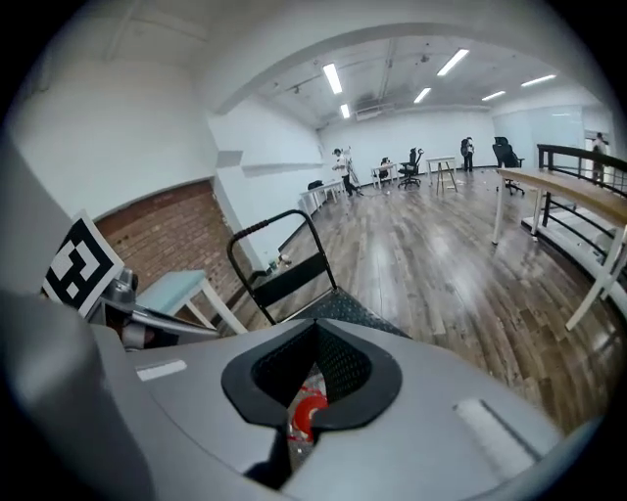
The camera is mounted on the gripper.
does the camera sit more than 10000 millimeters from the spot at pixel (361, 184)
no
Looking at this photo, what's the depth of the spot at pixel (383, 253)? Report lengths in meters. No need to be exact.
1.50
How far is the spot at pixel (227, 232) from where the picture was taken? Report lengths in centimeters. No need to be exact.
162
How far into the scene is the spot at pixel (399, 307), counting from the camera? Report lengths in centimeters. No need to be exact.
90
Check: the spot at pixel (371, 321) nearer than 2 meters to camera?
yes
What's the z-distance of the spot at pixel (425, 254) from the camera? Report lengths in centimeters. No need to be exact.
124
